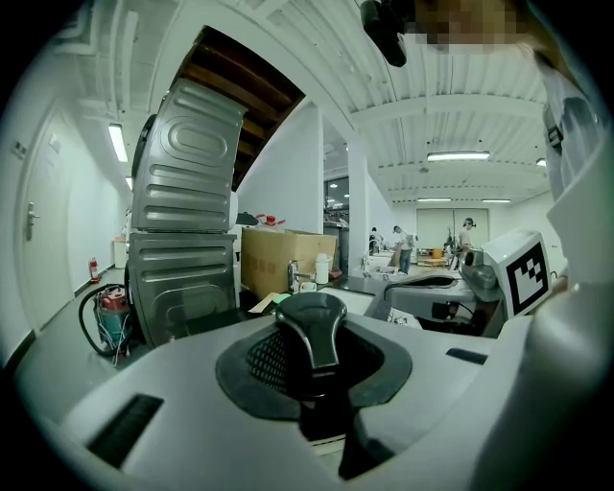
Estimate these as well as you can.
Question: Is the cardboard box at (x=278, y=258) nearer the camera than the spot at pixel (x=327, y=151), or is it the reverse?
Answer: The cardboard box at (x=278, y=258)

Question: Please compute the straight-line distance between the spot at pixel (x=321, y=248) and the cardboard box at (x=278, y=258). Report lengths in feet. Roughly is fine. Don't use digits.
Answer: One foot

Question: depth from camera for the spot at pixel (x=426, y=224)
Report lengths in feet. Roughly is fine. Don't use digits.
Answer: Fifteen feet

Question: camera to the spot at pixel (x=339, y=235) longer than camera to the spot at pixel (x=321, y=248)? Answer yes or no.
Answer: Yes

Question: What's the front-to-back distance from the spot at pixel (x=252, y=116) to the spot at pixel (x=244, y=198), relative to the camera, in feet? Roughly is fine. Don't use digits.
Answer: Three feet

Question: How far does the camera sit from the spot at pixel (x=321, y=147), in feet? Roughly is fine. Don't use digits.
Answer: Five feet

